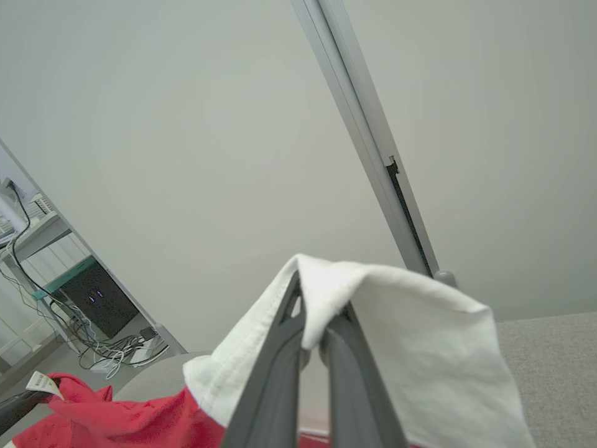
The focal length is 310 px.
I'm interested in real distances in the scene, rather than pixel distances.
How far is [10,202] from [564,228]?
1659mm

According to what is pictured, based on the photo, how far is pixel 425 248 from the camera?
62.1 cm

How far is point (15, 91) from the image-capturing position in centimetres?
83.0

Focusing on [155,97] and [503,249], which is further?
[155,97]

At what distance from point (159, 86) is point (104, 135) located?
24.6cm

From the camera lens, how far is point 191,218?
2.716 feet

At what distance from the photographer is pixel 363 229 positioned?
65.3 cm

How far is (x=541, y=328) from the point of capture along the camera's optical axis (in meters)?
0.298

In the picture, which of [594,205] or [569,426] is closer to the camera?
[569,426]

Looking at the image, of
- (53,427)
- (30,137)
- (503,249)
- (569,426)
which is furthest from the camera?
(30,137)

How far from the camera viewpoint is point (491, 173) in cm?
50.7

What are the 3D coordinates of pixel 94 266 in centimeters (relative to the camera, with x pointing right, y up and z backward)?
(-107.7, -22.5, -163.3)

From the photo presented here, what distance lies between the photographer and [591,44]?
0.378 meters

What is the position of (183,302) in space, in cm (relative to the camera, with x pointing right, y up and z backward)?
(-38.4, -26.4, -103.7)

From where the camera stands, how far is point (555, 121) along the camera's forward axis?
435 millimetres

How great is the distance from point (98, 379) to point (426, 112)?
6.062 feet

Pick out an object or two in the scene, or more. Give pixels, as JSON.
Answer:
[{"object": "white sleeve", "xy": [410, 329]}]

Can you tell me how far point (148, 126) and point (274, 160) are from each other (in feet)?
1.082
